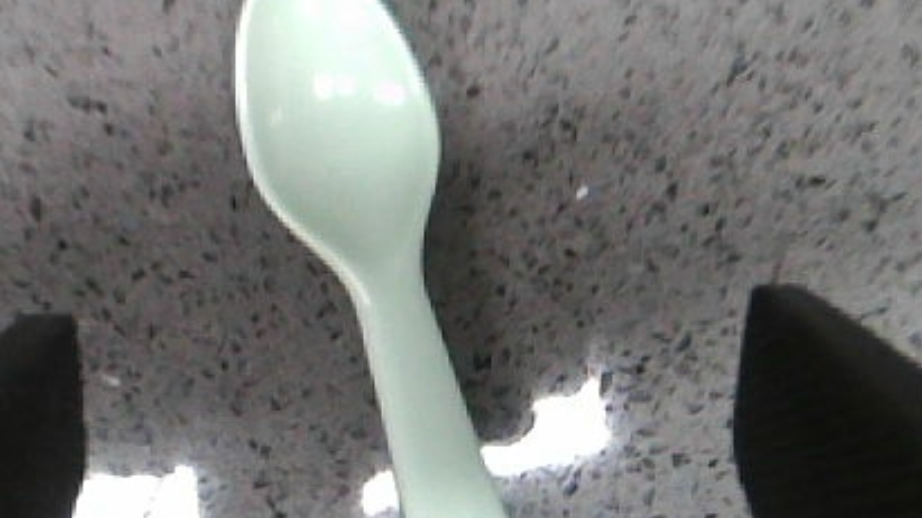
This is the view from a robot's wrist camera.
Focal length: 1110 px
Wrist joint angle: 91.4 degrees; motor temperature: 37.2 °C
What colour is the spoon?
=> Pale mint green.
how far ahead of the gripper tips is the small mint-green plastic spoon at (344, 108) along its axis
(in centimeters) Digits only.
=> 8.3
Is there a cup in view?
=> No, there's no cup.
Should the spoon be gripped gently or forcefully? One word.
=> Gently
What is the lateral distance, with direction, from the gripper tips to the small mint-green plastic spoon at (344, 108) (centimeters)? Digits only. Use signs: + is left.
=> +0.9
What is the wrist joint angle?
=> The wrist joint angle is 91.4 degrees.
